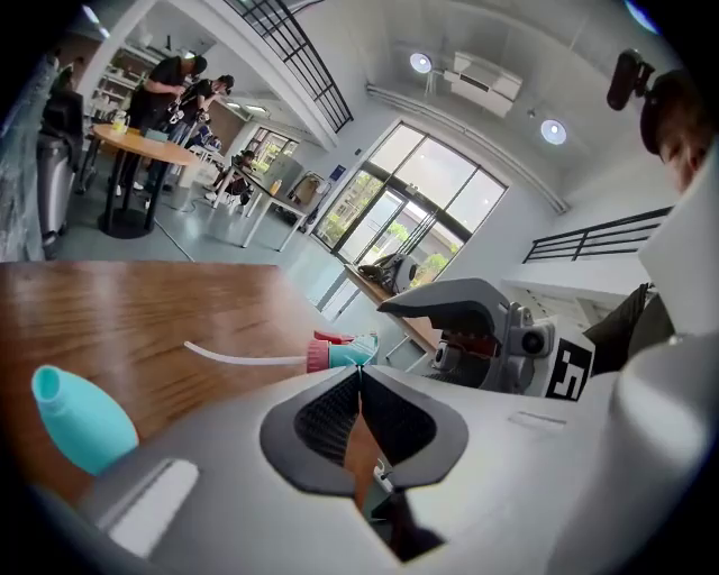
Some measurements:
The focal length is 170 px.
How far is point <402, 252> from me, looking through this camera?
Approximately 404.2 cm.
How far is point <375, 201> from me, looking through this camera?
Approximately 412.5 cm.
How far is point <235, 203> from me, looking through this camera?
Approximately 273.1 cm.
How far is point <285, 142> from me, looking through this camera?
Approximately 434.9 cm.
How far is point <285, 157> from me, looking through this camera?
Approximately 394.4 cm.
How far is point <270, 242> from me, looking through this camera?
Approximately 253.7 cm.
